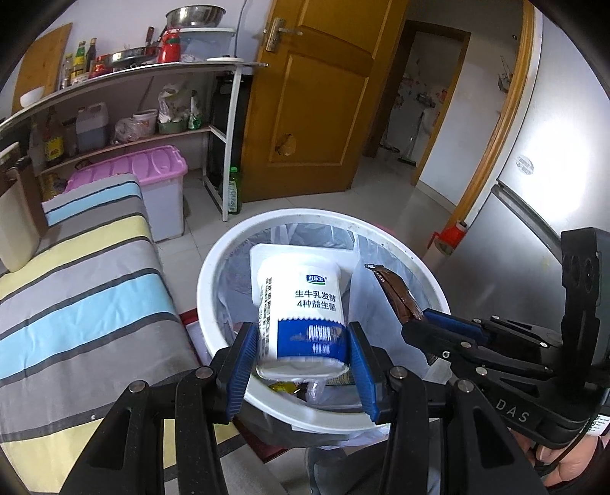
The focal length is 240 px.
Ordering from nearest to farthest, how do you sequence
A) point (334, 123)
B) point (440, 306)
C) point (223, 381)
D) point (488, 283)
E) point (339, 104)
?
1. point (223, 381)
2. point (440, 306)
3. point (488, 283)
4. point (339, 104)
5. point (334, 123)

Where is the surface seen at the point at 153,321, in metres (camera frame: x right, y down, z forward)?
(-0.110, 0.041, 0.144)

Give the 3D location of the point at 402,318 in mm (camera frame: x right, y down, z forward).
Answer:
(73, 38, 156)

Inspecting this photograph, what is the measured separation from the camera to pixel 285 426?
0.14 metres

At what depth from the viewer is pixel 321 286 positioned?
0.382ft

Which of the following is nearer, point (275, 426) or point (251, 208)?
point (275, 426)

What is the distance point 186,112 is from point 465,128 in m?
2.27

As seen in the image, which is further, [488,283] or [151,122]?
[151,122]

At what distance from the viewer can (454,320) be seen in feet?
0.46

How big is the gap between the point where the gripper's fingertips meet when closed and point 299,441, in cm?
10.2

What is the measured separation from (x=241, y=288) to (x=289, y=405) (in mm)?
155

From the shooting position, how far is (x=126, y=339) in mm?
127

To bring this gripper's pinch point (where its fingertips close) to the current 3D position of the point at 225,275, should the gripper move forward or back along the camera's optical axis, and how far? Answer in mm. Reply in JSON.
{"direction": "forward", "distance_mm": 81}

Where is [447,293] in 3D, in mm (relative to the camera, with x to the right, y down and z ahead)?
(460, 88, 634)

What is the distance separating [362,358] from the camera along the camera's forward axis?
87 millimetres

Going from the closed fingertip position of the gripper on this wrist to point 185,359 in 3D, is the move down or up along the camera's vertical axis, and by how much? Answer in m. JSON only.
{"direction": "down", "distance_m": 0.029}

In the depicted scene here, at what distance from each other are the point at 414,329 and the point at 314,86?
1.20m

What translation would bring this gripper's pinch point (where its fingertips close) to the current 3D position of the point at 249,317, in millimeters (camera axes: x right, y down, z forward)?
(-62, 26, 136)

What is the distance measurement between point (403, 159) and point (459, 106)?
57.89 inches

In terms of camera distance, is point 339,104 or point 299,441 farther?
point 339,104

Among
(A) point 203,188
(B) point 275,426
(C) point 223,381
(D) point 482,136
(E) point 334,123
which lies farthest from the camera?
(D) point 482,136

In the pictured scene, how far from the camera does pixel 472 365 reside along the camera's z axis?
0.09m

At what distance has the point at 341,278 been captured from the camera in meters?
0.13

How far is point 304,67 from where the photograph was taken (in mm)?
796

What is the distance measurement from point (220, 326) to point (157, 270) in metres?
0.09

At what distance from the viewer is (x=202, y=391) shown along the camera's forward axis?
0.212ft

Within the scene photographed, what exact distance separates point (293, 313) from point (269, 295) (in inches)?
0.67
